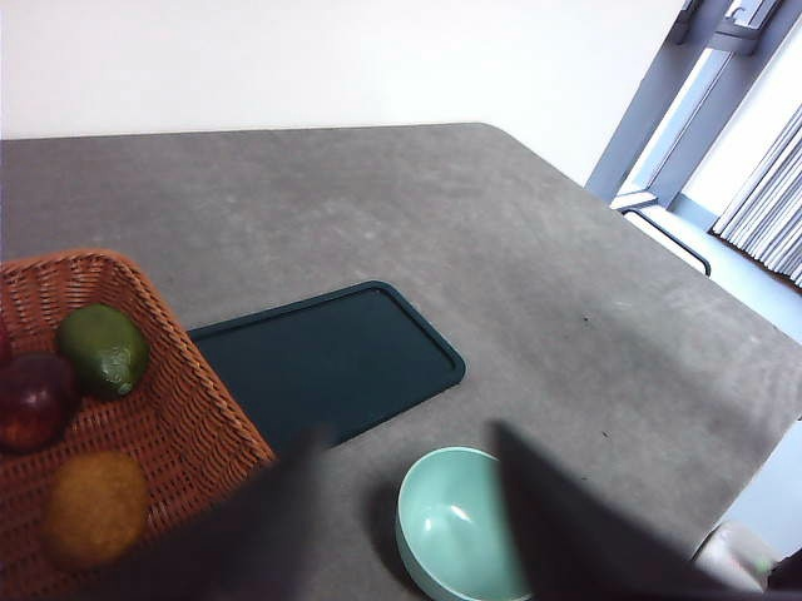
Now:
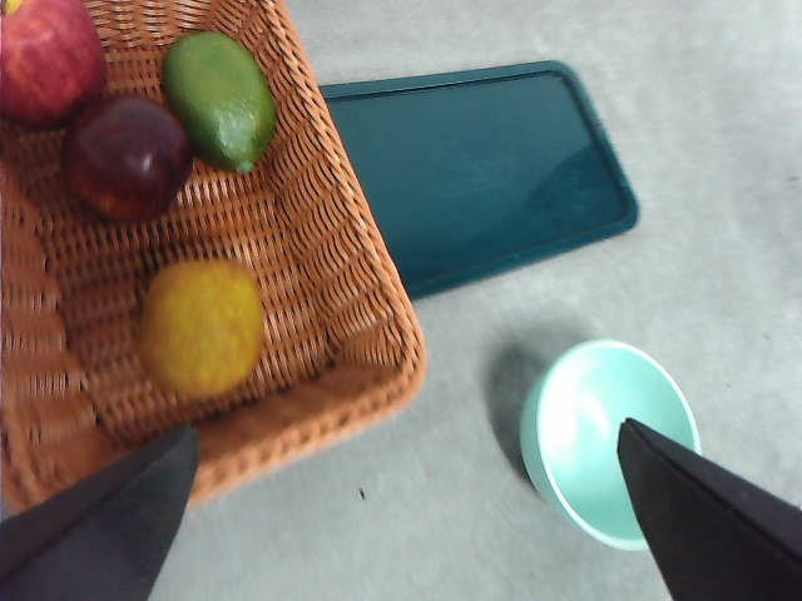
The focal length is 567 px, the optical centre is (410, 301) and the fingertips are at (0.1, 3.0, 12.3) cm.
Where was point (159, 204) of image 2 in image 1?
[56, 427]
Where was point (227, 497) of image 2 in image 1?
out of view
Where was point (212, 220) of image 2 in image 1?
[103, 440]
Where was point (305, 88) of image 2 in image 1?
[167, 324]
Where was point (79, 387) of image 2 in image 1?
out of view
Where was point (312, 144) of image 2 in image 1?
[178, 360]
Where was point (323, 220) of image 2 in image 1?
[194, 412]
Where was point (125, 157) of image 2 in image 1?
[25, 390]
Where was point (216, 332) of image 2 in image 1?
[105, 501]
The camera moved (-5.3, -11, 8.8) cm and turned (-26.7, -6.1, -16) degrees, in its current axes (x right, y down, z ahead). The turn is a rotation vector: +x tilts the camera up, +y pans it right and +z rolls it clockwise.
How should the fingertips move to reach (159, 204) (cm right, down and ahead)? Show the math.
In image 1: (56, 427)
Lens distortion: small
Without the rotation = (56, 427) rotated by (26.7, 6.1, 16) degrees = (138, 67)
Parallax in y = 67 − 204 = -137 px
Pixels from centre = 67 − 301 = -234 px
Depth = (focal length × move down − pixels from centre × move ahead) / parallax = (567 × (-11) − (-234) × 8.8) / (-137) = (-6237 − (-2059.2)) / (-137) = -4177.8 / (-137) = 30.5 cm
Right of the camera = (x − centre x) × depth / focal length = (159 − 410) × 30.5 / 567 = -13.5 cm
Down from the camera = (y − centre y) × depth / focal length = (204 − 301) × 30.5 / 567 = -5.2 cm
Offset = (right, down, depth) − fingertips = (-13.5, -5.2, 30.5) − (0.1, 3.0, 12.3) = (-13.6, -8.2, 18.2) cm
Would closing now pinch that exact spot? no
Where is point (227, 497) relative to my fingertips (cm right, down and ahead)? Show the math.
In image 1: out of view, so can't triangulate
Depth ≈ 30.8 cm
Right of the camera = (x − centre x) × depth / focal length = (227 − 410) × 30.8 / 567 = -9.9 cm
Down from the camera = (y − centre y) × depth / focal length = (497 − 301) × 30.8 / 567 = 10.6 cm
Offset = (right, down, depth) − fingertips = (-9.9, 10.6, 30.8) − (0.1, 3.0, 12.3) = (-10.0, 7.6, 18.5) cm
Would closing now pinch that exact spot? no
